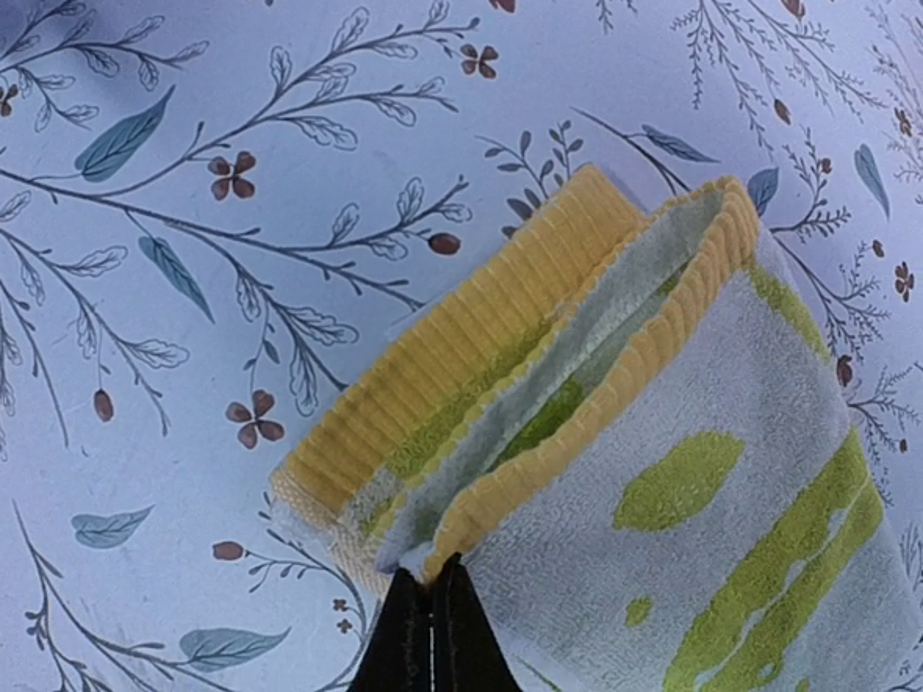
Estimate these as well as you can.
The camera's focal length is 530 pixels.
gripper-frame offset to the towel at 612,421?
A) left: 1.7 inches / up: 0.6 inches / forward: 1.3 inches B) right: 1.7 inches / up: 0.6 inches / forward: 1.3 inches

B

